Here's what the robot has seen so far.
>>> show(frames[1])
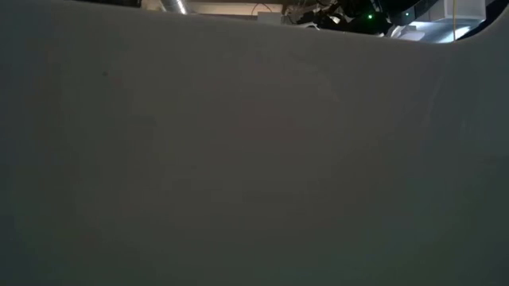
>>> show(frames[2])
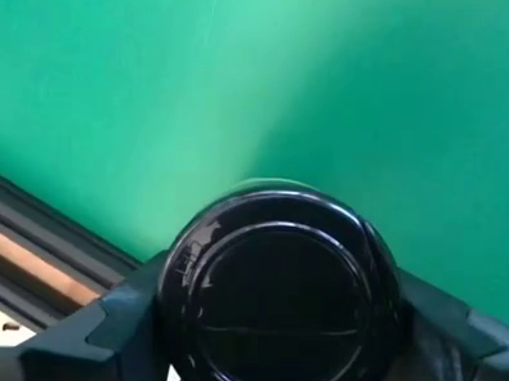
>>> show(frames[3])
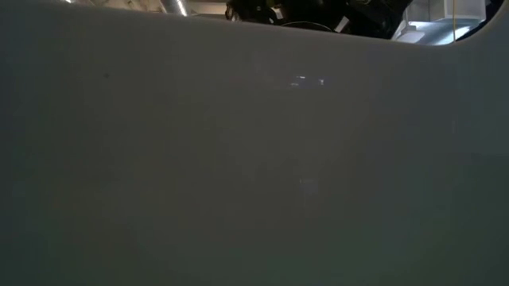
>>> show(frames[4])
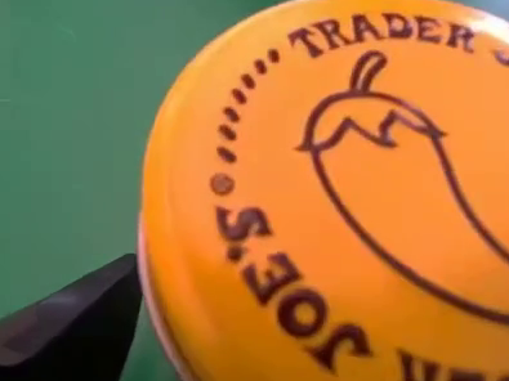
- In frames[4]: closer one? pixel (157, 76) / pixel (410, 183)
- Going with pixel (410, 183).
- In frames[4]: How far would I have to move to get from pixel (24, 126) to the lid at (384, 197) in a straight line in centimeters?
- Estimated: 14.4 centimeters.
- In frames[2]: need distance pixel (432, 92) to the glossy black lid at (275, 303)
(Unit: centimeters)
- Somewhere around 13.2 centimeters.
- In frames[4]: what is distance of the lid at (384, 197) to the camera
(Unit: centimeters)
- Somewhere near 6.5 centimeters.
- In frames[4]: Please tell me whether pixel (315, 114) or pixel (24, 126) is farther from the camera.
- Pixel (24, 126) is deeper.
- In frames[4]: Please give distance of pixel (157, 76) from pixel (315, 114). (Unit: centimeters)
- 12.1 centimeters or so.
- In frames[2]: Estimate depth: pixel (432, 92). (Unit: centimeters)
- Somewhere near 17.3 centimeters.
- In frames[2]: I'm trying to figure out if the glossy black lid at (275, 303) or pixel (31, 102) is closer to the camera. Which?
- I'd say the glossy black lid at (275, 303).
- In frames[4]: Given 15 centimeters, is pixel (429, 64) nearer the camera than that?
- yes
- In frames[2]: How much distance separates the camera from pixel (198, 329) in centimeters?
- The camera is 7.5 centimeters from pixel (198, 329).
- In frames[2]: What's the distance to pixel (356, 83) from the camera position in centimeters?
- Somewhere near 17.6 centimeters.
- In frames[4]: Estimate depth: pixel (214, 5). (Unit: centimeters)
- Depth: 19.6 centimeters.
